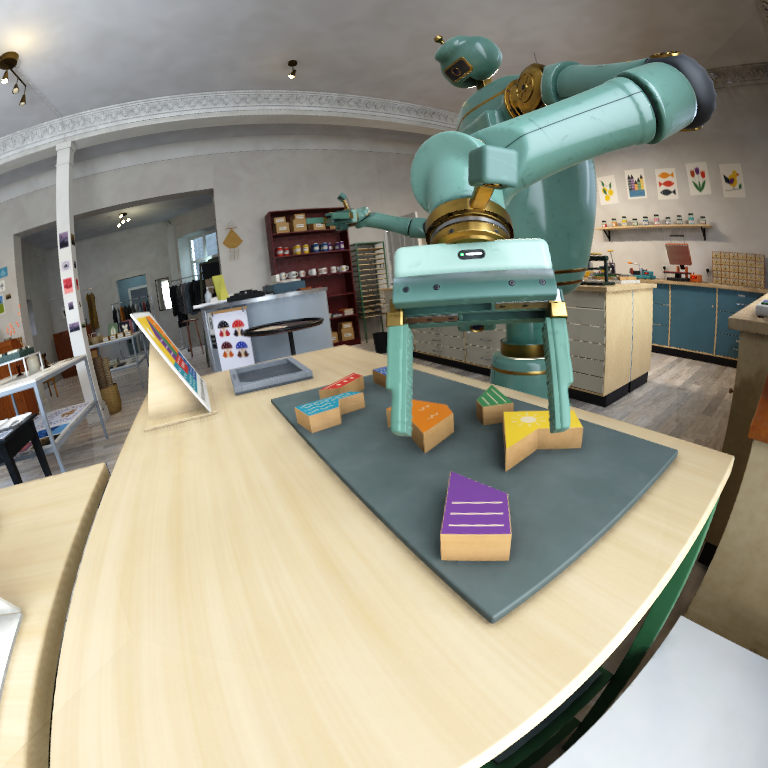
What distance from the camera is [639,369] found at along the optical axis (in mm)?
2645

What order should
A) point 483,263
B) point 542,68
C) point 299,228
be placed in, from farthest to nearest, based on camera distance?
point 299,228 → point 542,68 → point 483,263

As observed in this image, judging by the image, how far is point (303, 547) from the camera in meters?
0.265

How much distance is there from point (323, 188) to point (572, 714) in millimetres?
6465

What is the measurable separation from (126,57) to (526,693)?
430.6 cm

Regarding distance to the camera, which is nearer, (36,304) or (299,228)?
(299,228)

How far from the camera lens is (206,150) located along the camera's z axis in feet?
14.568

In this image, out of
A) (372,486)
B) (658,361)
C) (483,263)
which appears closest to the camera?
(483,263)

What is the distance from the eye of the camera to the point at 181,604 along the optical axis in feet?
0.661

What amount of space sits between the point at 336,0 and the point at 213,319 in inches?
116.02

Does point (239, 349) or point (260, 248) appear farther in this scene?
point (260, 248)

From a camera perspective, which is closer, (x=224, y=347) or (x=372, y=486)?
(x=372, y=486)

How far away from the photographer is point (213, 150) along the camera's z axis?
14.743 ft

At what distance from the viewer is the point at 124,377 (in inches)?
237.54

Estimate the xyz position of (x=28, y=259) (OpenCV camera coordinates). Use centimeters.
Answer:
(-864.5, -302.8, 576.8)

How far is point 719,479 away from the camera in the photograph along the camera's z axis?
24.4 centimetres

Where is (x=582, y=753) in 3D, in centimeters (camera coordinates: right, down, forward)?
(22.0, 41.0, 22.3)

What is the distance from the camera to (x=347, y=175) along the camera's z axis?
5633 millimetres

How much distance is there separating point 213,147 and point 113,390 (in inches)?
150.29

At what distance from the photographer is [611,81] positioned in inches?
8.33

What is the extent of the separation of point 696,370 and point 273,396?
4073 millimetres

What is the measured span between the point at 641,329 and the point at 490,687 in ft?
10.617

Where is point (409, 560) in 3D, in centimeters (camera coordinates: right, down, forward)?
(1.8, 12.4, 24.2)
